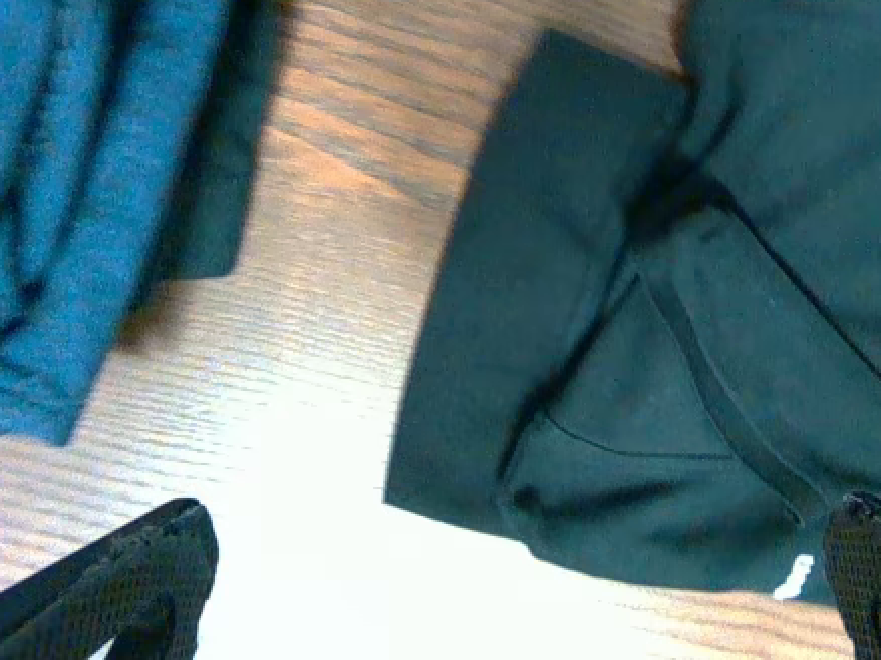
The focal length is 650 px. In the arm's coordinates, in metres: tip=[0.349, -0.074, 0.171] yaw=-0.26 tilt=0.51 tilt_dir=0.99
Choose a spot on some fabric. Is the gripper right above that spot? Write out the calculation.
Fabric: pixel (795, 297)
Spot straight below the gripper: (446, 388)
Gap right in the image: about 0.154 m
Gap up in the image: about 0.040 m
Image right, in the arm's axes = (cos(yaw), sin(yaw)) = (cos(-0.26), sin(-0.26)) = (0.966, -0.257)
Image up, in the arm's axes = (-sin(yaw), cos(yaw)) = (0.257, 0.966)
Move = gap right * image right + gap up * image up = 0.154 * (0.966, -0.257) + 0.040 * (0.257, 0.966) = (0.159, -0.001) m
Target = tip + move = (0.349, -0.074) + (0.159, -0.001) = (0.508, -0.075) m
Length of the move = sqrt(0.159^2 + (-0.001)^2) = 0.159 m
Lined up (within 0.02 m)? 0.159 >= 0.02, so no
